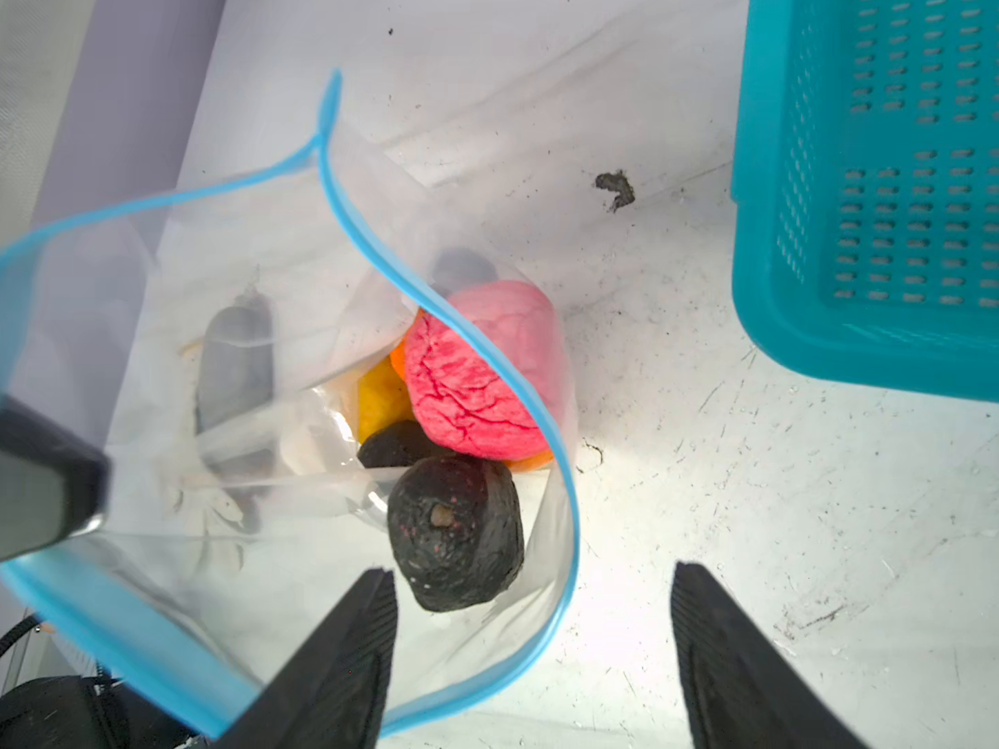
Would a gripper nudging the teal basket near (966, 149) straight to the image's closest side edge push it right or left? right
If the image were cropped to keep only x >= width / 2, would the part of the teal basket near (966, 149) be cut out? no
